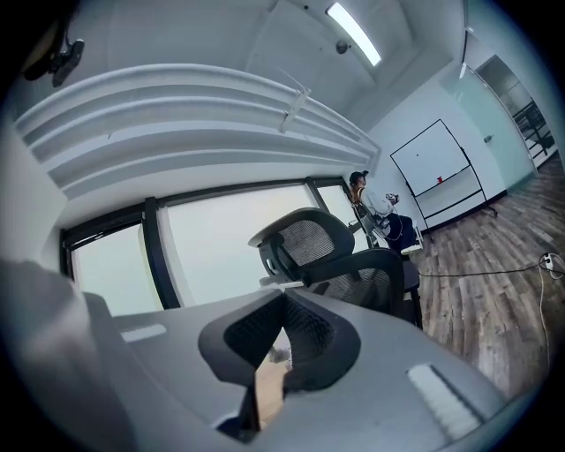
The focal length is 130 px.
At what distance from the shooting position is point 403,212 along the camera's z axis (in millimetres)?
2028

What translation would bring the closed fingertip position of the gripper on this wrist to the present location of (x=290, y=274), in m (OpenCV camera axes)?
(0.024, 0.075, 0.214)

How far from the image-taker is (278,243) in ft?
1.116

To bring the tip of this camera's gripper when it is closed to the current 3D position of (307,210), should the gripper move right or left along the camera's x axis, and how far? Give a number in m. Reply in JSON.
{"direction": "right", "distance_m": 0.060}

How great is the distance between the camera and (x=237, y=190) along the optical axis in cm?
115.5

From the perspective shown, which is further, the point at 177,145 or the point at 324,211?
the point at 177,145

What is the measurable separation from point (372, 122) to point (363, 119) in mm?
210

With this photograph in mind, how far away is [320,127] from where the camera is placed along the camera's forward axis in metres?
1.144

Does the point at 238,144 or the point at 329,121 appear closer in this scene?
the point at 238,144

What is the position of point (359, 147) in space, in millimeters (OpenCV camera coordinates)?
(1267, -1277, 1881)

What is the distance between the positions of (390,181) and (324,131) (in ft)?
6.090

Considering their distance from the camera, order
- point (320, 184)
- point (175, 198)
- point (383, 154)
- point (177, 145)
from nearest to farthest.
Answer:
1. point (177, 145)
2. point (175, 198)
3. point (320, 184)
4. point (383, 154)

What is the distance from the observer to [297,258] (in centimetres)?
35.2

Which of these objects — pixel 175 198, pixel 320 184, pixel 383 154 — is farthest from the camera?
pixel 383 154

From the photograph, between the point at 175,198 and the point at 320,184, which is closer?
the point at 175,198

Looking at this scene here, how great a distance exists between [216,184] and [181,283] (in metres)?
0.807

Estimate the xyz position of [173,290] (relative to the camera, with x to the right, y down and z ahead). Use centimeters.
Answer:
(-68.0, 40.7, 62.7)

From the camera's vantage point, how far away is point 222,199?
1.104m

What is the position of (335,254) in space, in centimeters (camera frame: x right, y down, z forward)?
(12.2, 7.4, 30.4)

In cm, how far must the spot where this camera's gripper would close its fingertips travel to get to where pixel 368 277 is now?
25.5

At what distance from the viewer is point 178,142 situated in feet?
2.297

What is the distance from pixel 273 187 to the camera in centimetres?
141.4

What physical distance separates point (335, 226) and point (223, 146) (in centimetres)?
103.8

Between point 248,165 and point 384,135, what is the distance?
2705 millimetres

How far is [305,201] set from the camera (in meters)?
1.597

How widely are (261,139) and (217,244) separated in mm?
976

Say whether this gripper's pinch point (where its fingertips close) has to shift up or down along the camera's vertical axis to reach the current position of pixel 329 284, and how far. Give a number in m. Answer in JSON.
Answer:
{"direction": "down", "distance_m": 0.098}
